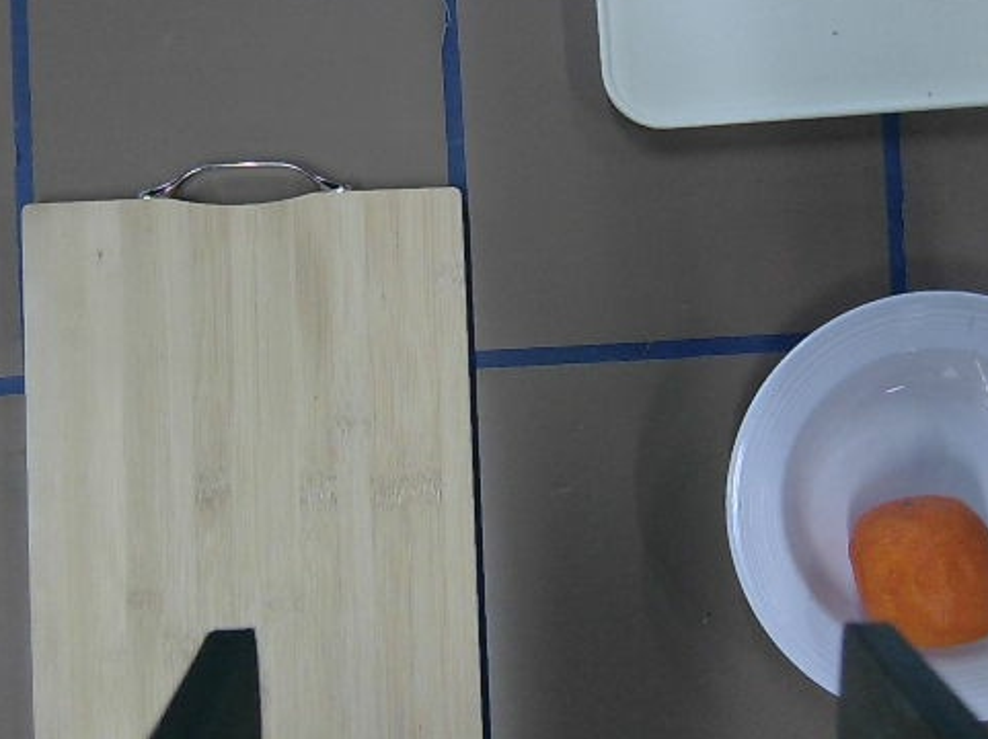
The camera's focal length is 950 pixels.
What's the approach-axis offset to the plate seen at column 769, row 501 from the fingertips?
Still 13.5in.
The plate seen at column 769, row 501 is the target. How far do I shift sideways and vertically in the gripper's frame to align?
The gripper should go 6.0in right and 3.1in down.
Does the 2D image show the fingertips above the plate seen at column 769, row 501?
No.
